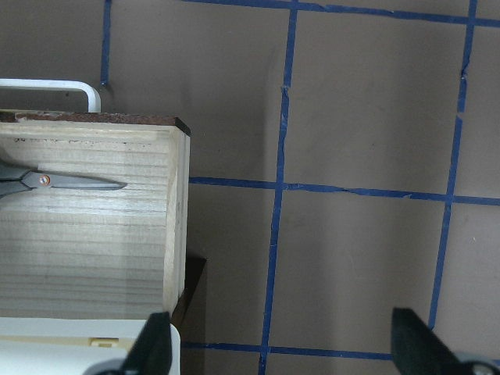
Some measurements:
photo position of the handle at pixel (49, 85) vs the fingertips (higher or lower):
Higher.
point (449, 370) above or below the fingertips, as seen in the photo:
Below.
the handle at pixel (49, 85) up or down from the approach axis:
Up.
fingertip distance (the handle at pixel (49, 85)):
323 mm.
